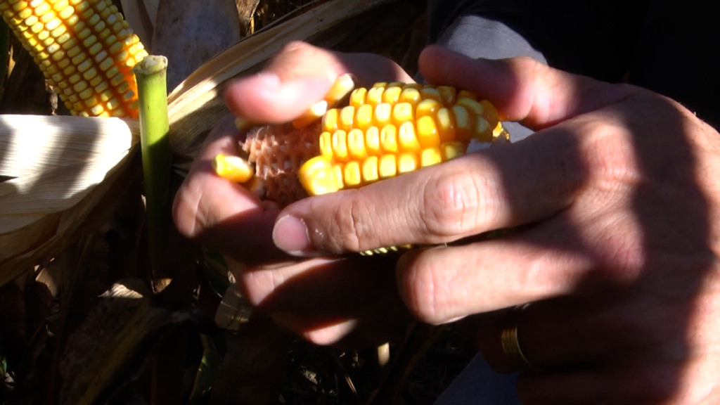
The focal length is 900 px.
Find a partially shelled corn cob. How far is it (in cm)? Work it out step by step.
Pixel: (361, 140)
Endpoints: (218, 173), (495, 110)
Apparent size = √((495 - 218)² + (173 - 110)²) = 284 px
Physical size ≈ 8.9 cm
Distance from the camera = focal length · physical size / apparent size = 900 · 8.9 / 284 = 28.2 cm
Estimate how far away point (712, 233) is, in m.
0.26
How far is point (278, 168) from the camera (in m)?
0.31
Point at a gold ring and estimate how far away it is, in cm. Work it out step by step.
Pixel: (514, 342)
Endpoints: (512, 311), (517, 369)
Apparent size = √((517 - 512)² + (369 - 311)²) = 58 px
Physical size ≈ 1.9 cm
Distance from the camera = focal length · physical size / apparent size = 900 · 1.9 / 58 = 29.5 cm
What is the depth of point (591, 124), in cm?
26.4
